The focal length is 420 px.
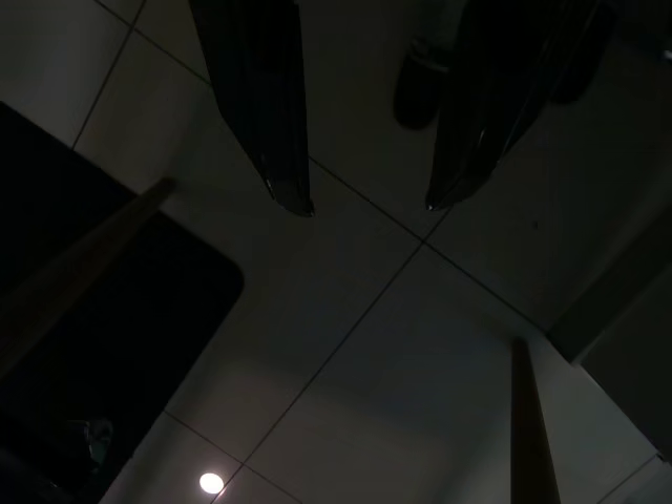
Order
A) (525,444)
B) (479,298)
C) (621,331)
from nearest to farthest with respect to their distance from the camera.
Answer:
(525,444), (621,331), (479,298)

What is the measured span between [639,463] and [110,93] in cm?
120.2

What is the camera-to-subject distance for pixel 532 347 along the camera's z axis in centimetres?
75.1

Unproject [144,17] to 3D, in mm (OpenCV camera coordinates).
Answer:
(-314, -398, 684)

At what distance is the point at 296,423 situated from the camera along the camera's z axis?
855 millimetres

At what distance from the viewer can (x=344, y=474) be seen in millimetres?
873

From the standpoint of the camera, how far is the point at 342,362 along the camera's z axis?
80.9 cm

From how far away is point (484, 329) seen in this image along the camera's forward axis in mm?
754

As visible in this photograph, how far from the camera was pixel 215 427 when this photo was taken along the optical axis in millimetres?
874

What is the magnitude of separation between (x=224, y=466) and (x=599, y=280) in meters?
0.831

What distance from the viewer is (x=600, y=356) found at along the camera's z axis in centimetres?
61.3

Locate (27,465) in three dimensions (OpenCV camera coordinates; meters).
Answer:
(-0.576, 0.392, 0.777)

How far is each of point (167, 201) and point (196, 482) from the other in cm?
62.0

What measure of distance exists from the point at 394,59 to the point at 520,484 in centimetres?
60.1

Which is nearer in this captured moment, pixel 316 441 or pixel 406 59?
pixel 406 59

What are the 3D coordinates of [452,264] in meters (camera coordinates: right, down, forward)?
(0.207, 0.011, 0.731)

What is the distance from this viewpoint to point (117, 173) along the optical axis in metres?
0.758

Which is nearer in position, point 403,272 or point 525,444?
point 525,444

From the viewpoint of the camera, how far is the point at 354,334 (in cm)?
78.9

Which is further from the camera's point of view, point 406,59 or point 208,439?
point 208,439

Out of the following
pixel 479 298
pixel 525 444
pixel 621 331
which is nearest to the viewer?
pixel 525 444

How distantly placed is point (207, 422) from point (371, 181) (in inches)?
23.76

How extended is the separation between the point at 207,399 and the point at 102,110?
0.588m
